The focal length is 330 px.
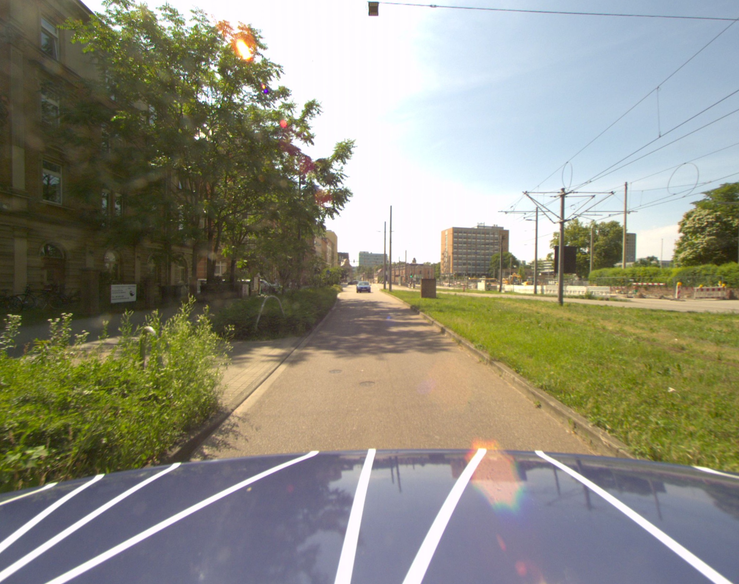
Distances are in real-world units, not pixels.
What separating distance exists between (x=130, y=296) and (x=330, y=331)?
29.8 feet

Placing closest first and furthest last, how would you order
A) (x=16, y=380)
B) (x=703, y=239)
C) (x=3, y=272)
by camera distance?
(x=16, y=380) → (x=3, y=272) → (x=703, y=239)

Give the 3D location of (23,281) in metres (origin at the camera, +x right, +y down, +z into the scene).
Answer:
(-15.62, -0.48, 14.84)

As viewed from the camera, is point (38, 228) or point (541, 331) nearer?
point (541, 331)

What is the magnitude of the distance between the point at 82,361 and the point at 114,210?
68.5ft

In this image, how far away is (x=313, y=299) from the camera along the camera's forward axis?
14.7 meters

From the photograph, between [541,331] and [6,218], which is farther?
[6,218]

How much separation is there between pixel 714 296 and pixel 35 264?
1802 inches

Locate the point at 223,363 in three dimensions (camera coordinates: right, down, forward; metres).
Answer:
(-1.87, 0.91, 4.22)

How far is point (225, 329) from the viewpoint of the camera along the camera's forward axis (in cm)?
838

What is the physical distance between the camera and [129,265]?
850 inches

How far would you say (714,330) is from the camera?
37.2 feet

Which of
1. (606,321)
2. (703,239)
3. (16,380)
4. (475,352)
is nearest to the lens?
(16,380)

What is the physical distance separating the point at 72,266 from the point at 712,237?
245 feet

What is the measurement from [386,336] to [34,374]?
7.53 m

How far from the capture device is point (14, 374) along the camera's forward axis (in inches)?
154

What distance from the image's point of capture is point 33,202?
15.5 meters

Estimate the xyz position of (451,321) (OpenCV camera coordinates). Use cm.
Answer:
(298, 108, 1185)

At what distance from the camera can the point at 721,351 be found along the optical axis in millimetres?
8044

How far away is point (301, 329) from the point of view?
9.66 metres

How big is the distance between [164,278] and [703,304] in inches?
1655

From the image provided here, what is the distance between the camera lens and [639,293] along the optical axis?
3541 cm
